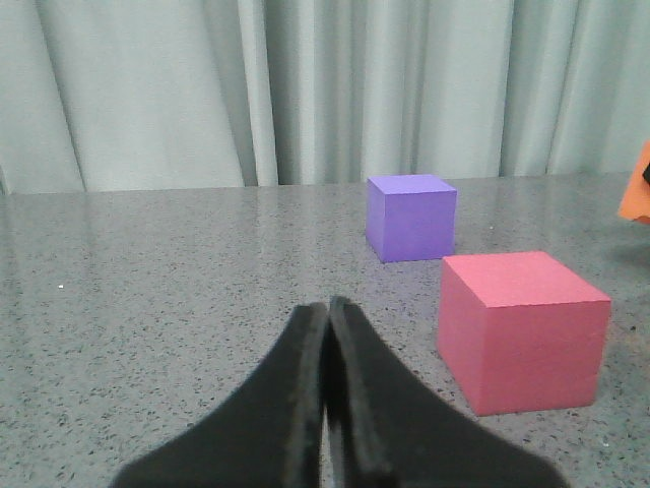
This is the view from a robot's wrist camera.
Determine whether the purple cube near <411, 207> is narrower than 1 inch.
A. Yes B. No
B
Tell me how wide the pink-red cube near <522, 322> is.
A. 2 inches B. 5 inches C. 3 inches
C
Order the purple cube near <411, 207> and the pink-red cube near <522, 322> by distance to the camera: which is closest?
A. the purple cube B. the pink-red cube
B
